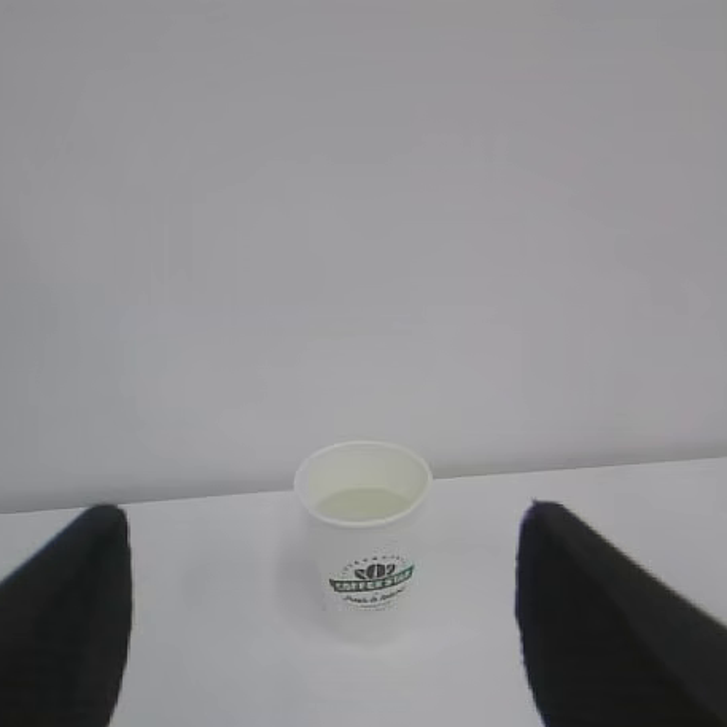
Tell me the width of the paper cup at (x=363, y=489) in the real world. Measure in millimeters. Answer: Looks like 66 mm.
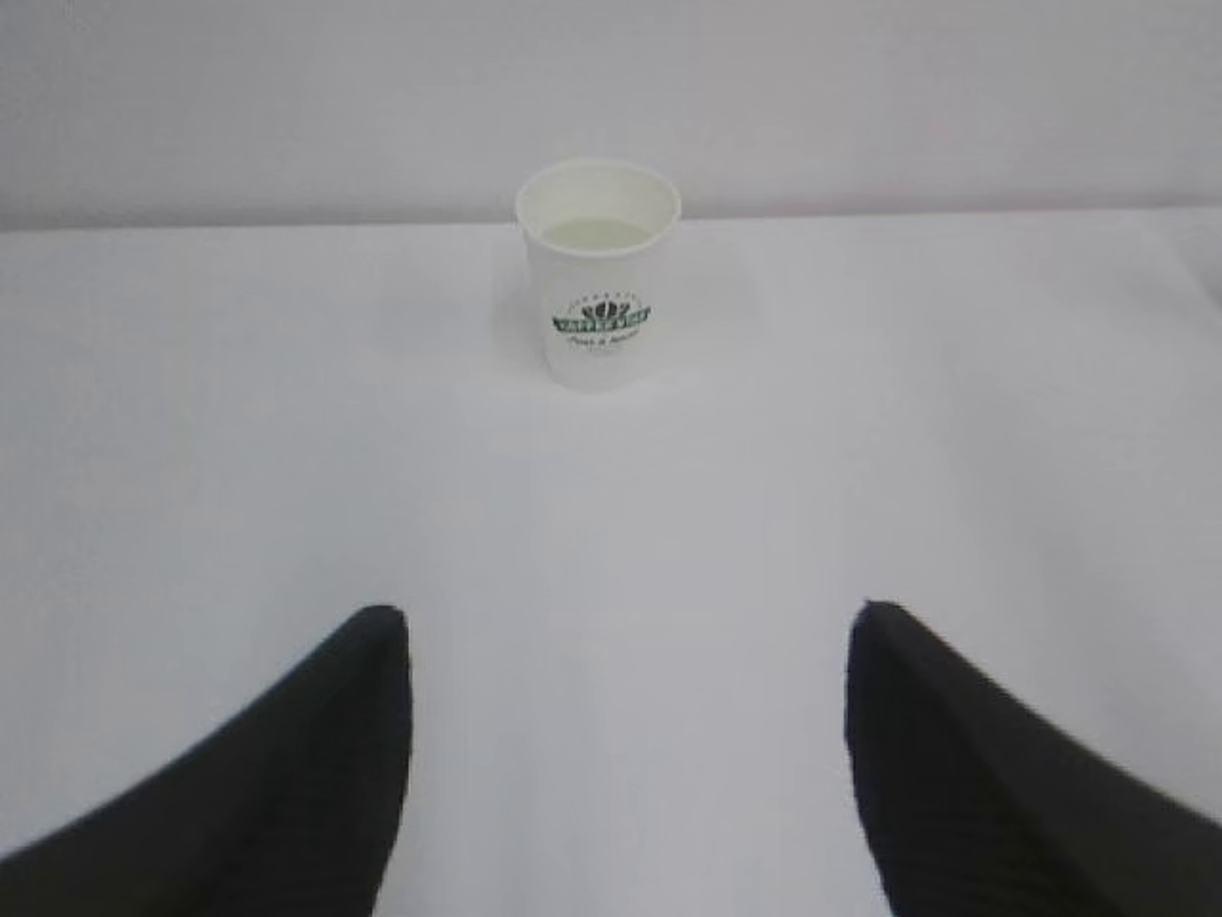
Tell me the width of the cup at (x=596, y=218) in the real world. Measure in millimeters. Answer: Looks like 70 mm.
